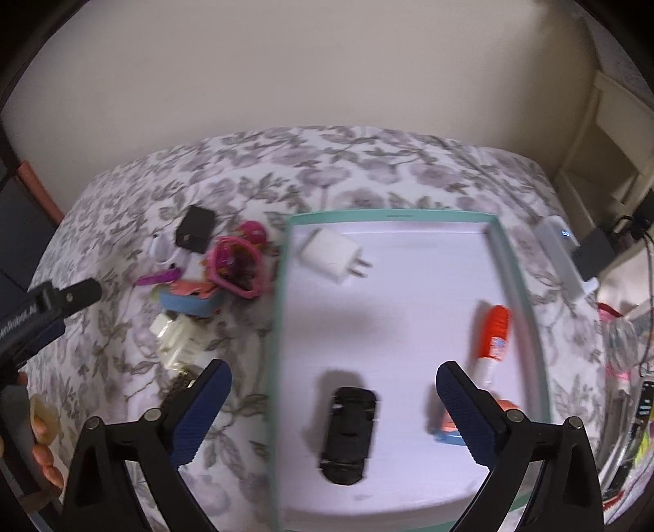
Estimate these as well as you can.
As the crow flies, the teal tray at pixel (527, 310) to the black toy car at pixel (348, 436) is 19.4 cm.
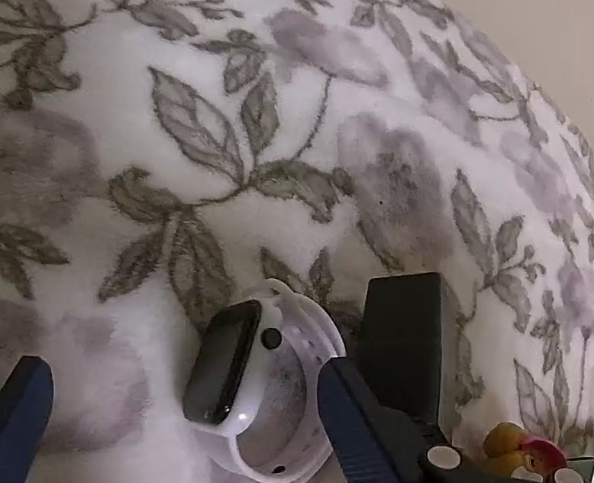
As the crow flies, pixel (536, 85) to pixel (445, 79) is 12.9 cm.
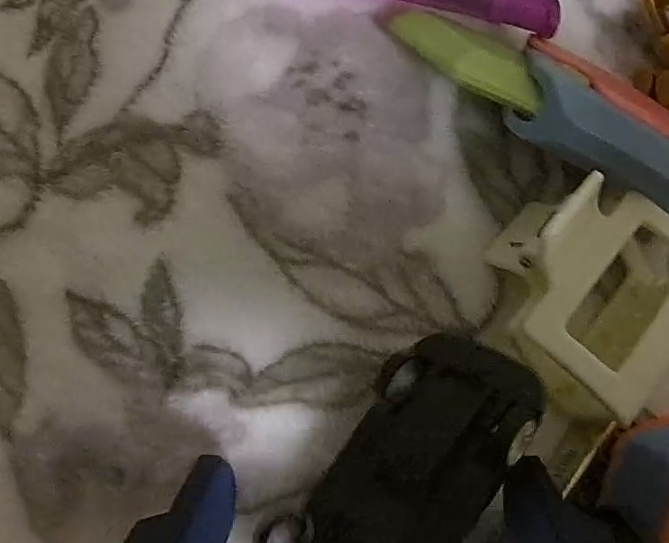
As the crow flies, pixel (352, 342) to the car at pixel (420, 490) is 3.9 cm.
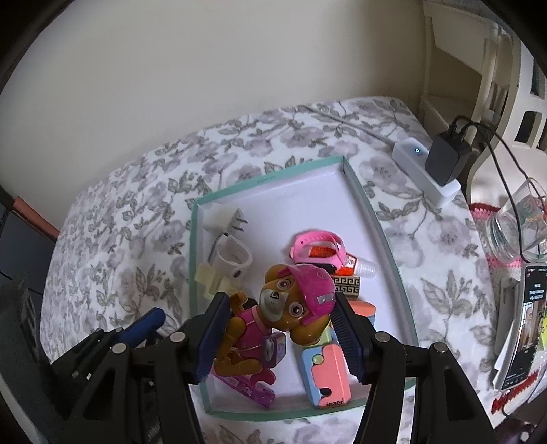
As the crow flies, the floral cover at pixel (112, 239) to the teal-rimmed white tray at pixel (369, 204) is 50.6 cm.
